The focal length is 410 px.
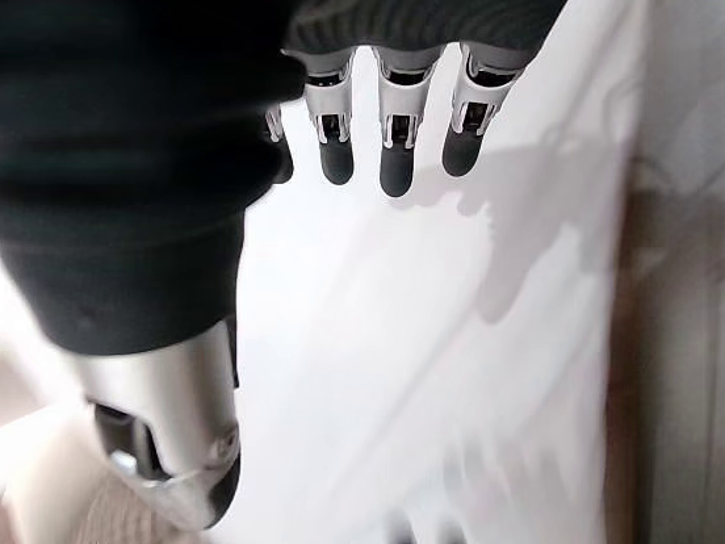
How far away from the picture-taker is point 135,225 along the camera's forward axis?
0.217 feet

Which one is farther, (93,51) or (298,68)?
(298,68)

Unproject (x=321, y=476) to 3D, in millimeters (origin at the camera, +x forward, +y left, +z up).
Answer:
(503, 51, -253)

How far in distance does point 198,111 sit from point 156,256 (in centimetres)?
2.7

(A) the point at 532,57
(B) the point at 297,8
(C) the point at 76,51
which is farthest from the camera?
(A) the point at 532,57

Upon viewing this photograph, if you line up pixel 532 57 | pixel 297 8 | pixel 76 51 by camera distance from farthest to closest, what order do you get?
pixel 532 57 > pixel 297 8 > pixel 76 51

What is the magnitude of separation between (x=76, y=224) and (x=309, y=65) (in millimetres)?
115

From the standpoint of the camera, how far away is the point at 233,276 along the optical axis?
11.3cm

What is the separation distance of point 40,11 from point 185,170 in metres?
0.025

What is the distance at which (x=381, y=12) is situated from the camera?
10.4 cm

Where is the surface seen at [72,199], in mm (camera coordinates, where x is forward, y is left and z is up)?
(61, 44, 11)

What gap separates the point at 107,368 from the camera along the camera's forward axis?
3.27 inches

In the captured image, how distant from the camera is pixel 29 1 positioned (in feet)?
0.155

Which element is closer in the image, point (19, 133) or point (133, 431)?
point (19, 133)

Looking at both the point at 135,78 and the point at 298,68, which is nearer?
the point at 135,78

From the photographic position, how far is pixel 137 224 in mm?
66

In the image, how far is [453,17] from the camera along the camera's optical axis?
11.0cm

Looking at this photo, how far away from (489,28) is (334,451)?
46.3 centimetres

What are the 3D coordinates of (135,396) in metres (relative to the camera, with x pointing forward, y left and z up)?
(0.087, 0.049, -0.027)

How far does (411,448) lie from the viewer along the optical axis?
41.7 centimetres

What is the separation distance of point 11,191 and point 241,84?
1.53 inches

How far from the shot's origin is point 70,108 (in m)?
0.054
